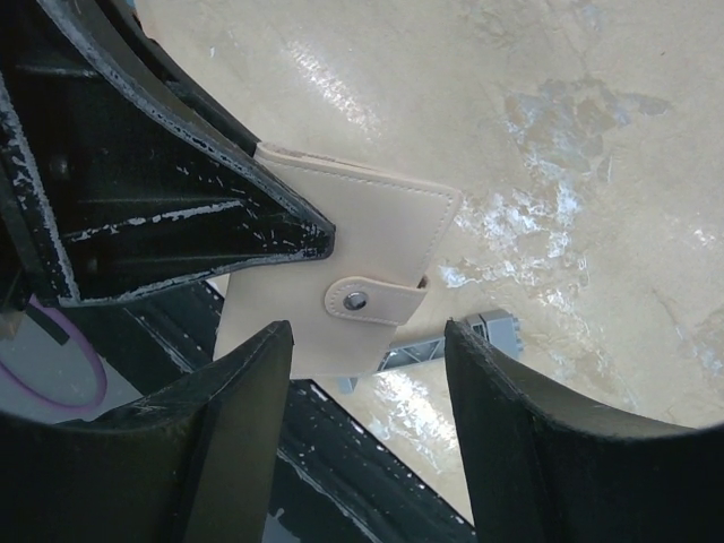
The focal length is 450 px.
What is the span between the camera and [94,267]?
12.6 cm

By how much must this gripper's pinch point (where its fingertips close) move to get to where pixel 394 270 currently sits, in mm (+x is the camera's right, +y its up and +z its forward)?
(10, 21, 24)

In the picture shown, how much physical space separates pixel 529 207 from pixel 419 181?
0.21m

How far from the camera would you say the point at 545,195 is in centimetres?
33.3

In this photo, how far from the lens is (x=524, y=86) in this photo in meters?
0.33

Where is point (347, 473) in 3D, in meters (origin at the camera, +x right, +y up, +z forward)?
(-0.019, -0.162, 0.369)

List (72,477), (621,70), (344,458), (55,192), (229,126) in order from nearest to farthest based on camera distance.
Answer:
1. (72,477)
2. (55,192)
3. (229,126)
4. (621,70)
5. (344,458)

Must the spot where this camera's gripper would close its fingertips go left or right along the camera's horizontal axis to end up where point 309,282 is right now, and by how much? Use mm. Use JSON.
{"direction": "left", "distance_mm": 22}

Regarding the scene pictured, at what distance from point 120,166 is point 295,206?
4.9 cm

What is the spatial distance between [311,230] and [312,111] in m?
0.23

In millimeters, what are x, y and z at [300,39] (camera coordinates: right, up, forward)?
(-54, 183, 337)

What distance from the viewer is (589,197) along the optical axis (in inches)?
12.99

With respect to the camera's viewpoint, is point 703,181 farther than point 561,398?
Yes

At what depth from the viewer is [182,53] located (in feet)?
1.14

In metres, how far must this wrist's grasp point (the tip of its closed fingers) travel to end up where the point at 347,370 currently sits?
0.06

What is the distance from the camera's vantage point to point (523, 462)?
74 mm

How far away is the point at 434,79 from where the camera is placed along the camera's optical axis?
33.1 cm

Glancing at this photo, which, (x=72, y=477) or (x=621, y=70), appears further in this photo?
(x=621, y=70)

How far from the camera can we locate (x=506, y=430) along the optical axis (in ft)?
0.27

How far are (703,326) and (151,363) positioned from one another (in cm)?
43.9

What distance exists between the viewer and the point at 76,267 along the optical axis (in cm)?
11.6

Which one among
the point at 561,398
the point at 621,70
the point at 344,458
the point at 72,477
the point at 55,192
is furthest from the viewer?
the point at 344,458

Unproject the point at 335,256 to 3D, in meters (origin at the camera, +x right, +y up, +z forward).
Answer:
(-0.013, 0.008, 0.162)

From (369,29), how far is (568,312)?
10.34 inches

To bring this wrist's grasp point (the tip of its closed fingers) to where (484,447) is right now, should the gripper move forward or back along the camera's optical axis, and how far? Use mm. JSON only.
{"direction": "back", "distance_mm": 50}

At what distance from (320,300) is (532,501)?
0.12m

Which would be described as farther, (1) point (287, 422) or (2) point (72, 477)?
(1) point (287, 422)
